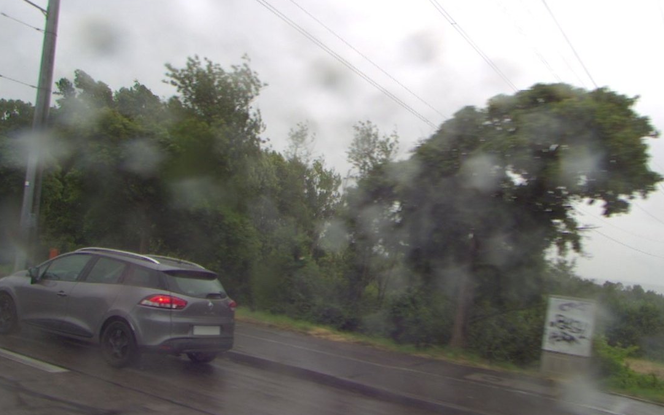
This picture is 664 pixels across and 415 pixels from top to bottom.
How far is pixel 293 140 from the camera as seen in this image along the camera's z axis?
22.2 m

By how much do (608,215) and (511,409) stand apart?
5.06 m

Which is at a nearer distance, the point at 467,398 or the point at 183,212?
the point at 467,398

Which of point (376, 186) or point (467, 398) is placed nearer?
point (467, 398)

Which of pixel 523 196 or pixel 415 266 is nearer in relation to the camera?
pixel 523 196

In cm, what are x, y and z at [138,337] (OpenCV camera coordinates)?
(-242, 158, 751)

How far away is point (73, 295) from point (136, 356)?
5.14 feet

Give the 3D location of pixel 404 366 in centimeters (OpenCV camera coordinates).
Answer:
(123, 258, 994)

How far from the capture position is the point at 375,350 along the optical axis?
11.4 m

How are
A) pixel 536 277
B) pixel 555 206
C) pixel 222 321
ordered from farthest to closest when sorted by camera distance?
pixel 536 277 > pixel 555 206 > pixel 222 321

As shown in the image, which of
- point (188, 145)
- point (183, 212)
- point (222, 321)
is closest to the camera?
point (222, 321)

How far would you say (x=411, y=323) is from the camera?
15.3m

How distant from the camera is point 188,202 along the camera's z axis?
1644cm

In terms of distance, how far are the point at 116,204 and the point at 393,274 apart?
379 inches

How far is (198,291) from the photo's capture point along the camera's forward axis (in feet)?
24.7

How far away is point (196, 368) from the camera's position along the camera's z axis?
797cm

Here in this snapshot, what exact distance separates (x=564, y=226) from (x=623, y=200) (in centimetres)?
144

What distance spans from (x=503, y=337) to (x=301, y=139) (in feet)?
34.9

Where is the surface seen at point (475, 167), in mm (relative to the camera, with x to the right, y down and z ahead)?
(2374, -617, 10094)

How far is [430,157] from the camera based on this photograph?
10.4 metres

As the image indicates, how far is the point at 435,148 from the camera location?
34.3 feet

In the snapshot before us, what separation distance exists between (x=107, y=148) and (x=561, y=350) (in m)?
11.1

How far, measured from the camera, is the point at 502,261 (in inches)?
441
